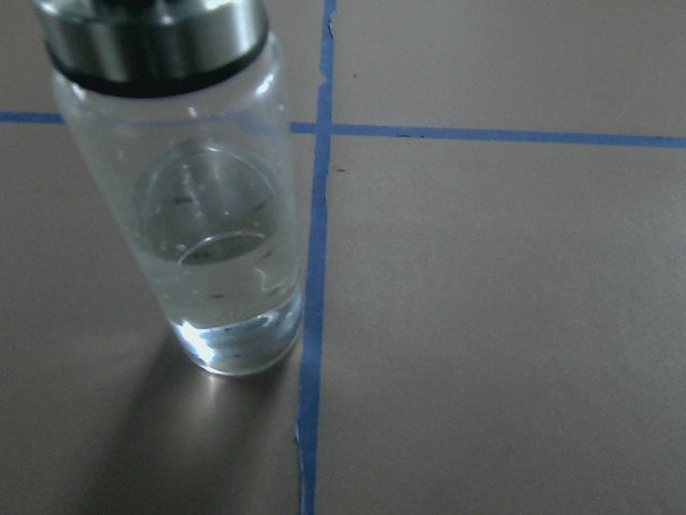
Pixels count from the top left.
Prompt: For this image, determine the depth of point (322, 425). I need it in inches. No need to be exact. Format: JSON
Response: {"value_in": 9}

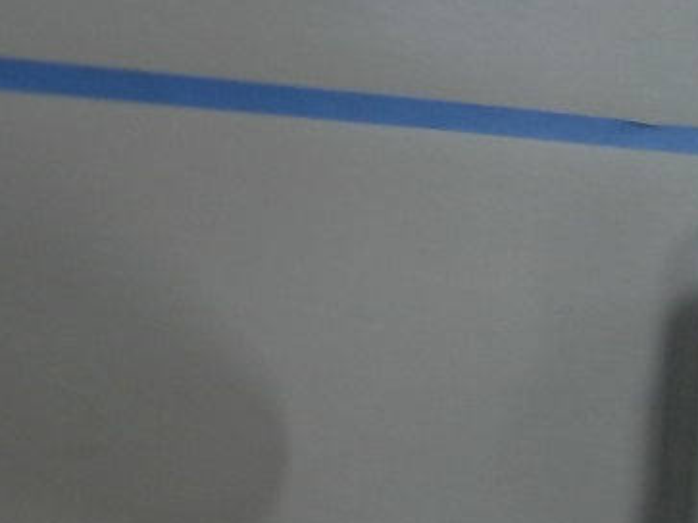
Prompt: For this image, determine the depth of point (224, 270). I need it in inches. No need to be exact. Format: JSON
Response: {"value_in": 11}

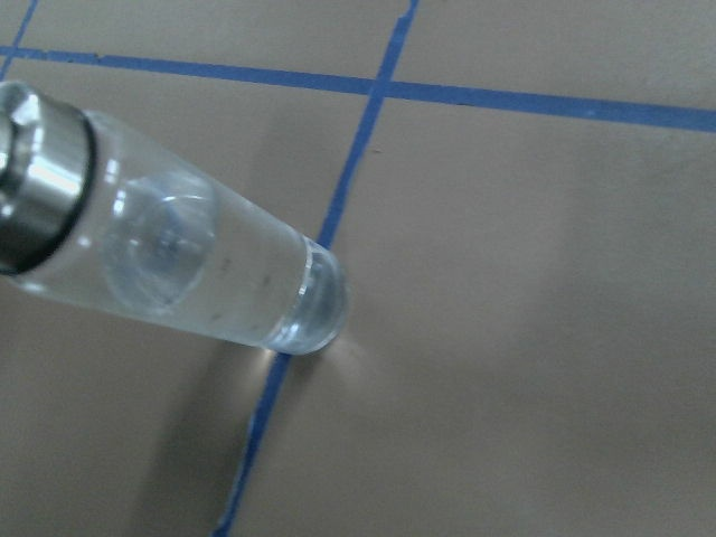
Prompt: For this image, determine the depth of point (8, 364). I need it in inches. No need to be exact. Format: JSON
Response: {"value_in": 15}

